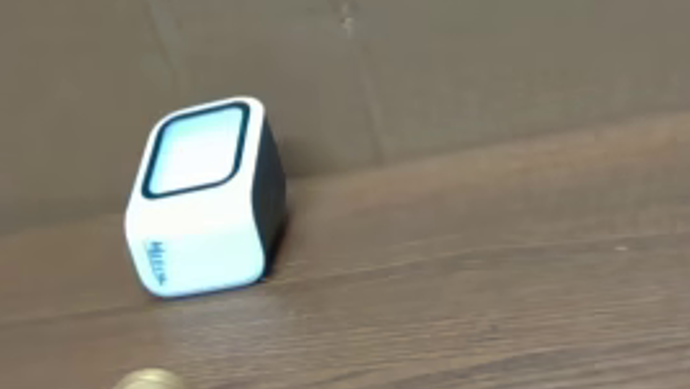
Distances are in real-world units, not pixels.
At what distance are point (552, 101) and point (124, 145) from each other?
364 mm

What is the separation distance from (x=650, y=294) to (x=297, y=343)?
19.0 cm

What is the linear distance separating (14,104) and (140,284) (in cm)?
25.3

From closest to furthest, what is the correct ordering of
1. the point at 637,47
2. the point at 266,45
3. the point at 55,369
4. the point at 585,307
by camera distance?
the point at 585,307 < the point at 55,369 < the point at 637,47 < the point at 266,45

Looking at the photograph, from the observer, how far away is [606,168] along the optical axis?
55.4 cm

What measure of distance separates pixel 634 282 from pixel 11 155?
0.572m

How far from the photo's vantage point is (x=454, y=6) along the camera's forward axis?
610mm

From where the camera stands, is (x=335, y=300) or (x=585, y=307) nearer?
(x=585, y=307)

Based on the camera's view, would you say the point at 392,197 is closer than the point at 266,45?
Yes

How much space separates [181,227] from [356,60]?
201 mm

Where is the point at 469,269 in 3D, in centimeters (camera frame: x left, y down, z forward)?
(-7.3, 4.4, 48.8)

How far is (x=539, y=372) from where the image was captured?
391 millimetres

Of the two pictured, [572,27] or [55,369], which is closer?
[55,369]

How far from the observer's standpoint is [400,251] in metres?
0.531

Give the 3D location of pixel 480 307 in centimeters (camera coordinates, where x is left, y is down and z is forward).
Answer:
(-7.3, 6.1, 45.1)

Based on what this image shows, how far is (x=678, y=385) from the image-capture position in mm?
357

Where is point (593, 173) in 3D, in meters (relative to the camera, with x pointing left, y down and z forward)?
(-0.164, -0.014, 0.552)

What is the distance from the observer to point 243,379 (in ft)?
1.484

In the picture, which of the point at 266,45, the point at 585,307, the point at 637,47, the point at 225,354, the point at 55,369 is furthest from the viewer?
the point at 266,45

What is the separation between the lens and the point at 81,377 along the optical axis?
1.649 feet

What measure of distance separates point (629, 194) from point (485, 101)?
0.520 feet

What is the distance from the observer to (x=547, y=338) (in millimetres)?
411

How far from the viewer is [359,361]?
43.7 cm
